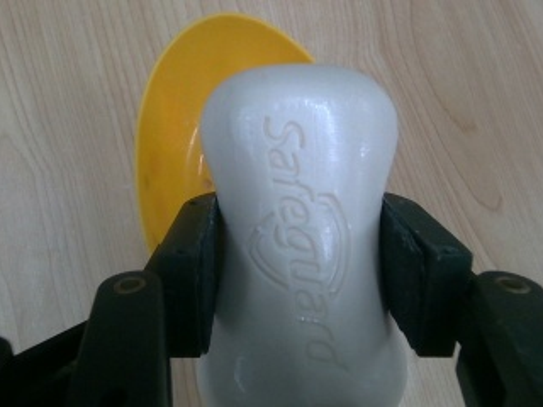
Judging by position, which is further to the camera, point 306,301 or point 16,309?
point 16,309

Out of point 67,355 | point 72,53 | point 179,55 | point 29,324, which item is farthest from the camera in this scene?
point 72,53

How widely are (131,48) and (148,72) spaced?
1.6 centimetres

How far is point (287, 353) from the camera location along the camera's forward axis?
6.7cm

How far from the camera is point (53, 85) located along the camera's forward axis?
181 millimetres

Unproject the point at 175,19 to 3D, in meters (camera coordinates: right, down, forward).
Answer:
(-0.050, -0.095, 0.190)

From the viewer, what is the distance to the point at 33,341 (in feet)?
0.532

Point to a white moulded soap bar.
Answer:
(299, 221)

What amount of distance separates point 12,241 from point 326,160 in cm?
16.6

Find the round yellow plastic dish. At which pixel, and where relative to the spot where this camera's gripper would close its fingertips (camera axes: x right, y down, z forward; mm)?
[163,160], offset (-46, -22, 20)

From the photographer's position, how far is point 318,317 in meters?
0.067

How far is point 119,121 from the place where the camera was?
0.589 ft

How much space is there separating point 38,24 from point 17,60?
2.1 centimetres

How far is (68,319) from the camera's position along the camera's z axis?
165 mm

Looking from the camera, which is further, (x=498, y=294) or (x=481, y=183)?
(x=481, y=183)

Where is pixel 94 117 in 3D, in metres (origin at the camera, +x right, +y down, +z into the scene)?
(-0.087, -0.042, 0.179)

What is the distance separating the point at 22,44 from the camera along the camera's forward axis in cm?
18.3

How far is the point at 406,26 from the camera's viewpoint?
0.645ft

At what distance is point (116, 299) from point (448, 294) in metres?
0.059
